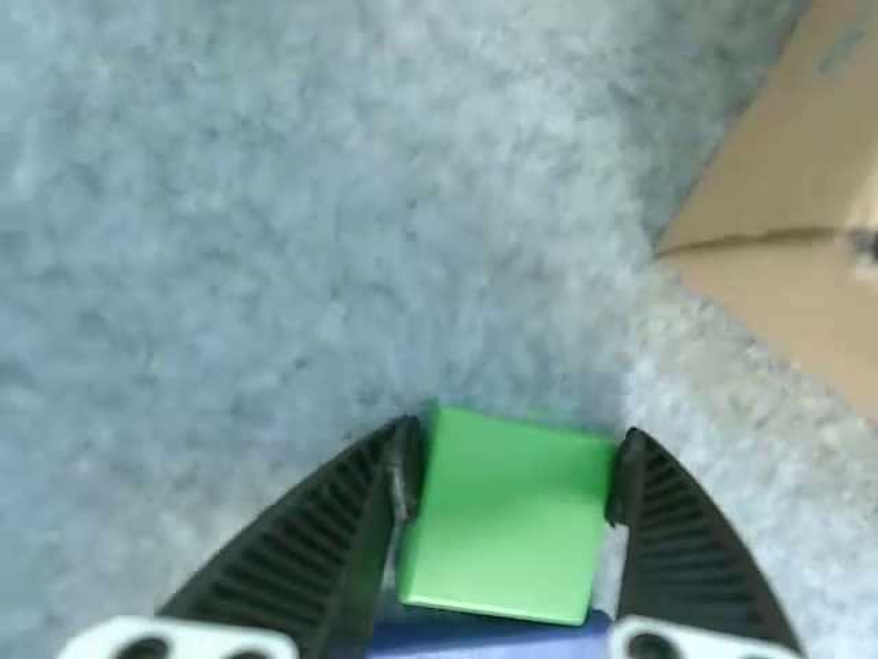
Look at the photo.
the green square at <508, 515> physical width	3 centimeters
